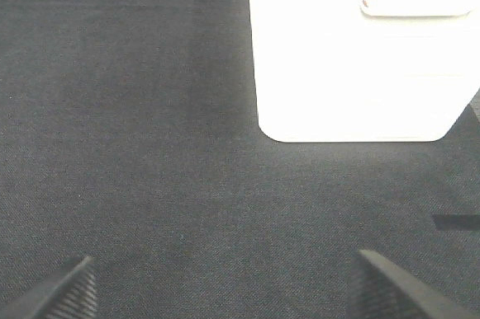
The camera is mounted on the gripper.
Prompt: what is distance of the dark strip located at (x=458, y=221) to the camera
Use mm. Answer in JSON.
Response: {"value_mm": 420}

Prompt: Checking alignment with the dark strip located at (x=458, y=221): does the arm go left or right? Answer in JSON.
Response: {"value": "right"}

